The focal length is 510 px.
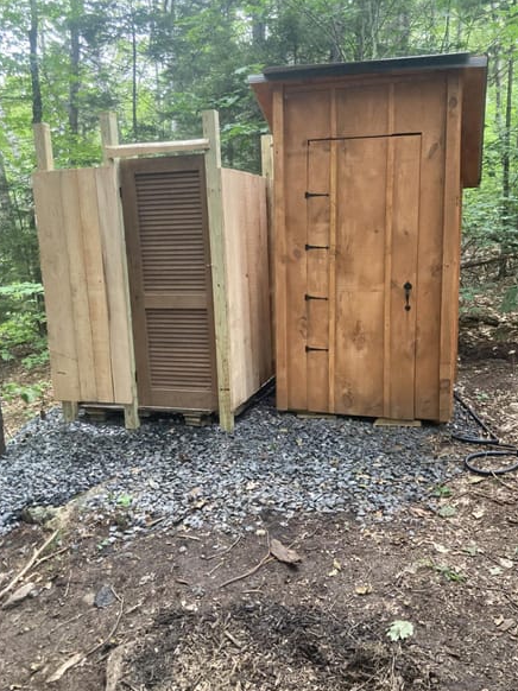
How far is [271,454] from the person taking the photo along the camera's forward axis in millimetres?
3798

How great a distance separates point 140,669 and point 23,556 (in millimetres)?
1221

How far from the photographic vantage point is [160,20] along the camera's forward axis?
360 inches

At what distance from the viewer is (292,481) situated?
3380 millimetres

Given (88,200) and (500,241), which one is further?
(500,241)

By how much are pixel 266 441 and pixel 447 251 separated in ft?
6.69

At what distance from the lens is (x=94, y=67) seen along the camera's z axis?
9843 millimetres

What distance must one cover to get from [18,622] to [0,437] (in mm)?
1998

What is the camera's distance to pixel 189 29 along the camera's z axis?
870 centimetres

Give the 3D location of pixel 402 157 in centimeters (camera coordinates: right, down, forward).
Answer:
(111, -146, 391)

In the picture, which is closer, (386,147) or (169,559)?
(169,559)

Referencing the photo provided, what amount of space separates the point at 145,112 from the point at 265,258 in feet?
26.7

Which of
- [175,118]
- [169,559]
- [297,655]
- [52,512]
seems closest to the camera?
[297,655]

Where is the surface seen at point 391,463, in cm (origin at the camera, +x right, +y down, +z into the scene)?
(94, 84, 360)

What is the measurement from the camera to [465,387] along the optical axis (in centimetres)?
525

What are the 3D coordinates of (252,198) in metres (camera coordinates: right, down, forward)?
(-0.06, -1.33, 4.60)

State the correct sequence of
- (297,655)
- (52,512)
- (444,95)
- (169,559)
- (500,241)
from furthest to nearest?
(500,241)
(444,95)
(52,512)
(169,559)
(297,655)

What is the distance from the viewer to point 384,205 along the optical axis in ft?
13.2

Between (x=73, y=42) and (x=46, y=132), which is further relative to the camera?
(x=73, y=42)

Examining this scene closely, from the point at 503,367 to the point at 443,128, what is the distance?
3041 mm

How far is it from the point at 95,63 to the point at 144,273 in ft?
25.5

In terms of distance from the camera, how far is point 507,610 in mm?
2158

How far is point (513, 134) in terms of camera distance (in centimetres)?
711
